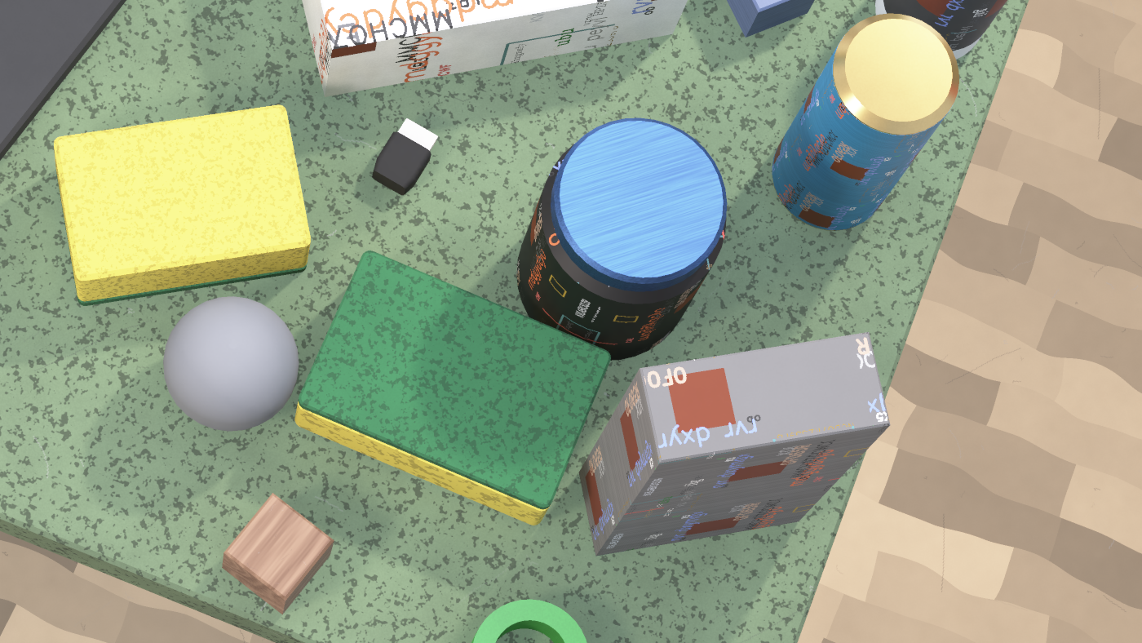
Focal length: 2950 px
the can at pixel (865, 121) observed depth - 3.9 ft
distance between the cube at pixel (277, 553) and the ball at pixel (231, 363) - 0.3 ft
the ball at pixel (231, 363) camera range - 4.0 ft
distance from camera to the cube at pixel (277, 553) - 4.0 ft
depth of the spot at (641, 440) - 3.7 ft
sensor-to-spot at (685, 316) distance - 4.3 ft
